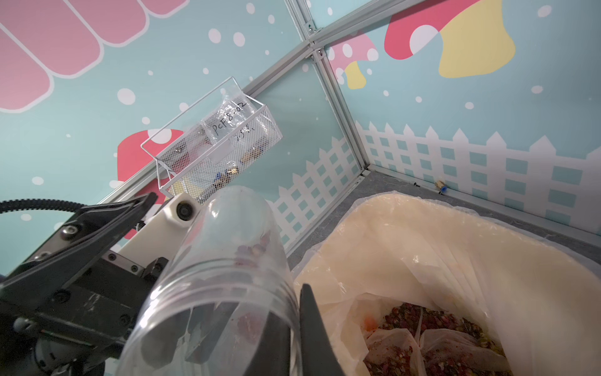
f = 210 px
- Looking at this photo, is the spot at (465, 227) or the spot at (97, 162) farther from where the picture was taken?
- The farther one is the spot at (97, 162).
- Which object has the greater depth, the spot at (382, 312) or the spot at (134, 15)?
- the spot at (134, 15)
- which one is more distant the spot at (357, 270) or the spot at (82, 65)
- That would be the spot at (82, 65).
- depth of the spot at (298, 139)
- Close to 65.7 cm.
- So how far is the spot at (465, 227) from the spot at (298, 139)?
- I'd say 50.6 cm.
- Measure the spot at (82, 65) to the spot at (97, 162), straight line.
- About 17.8 cm, straight-line.
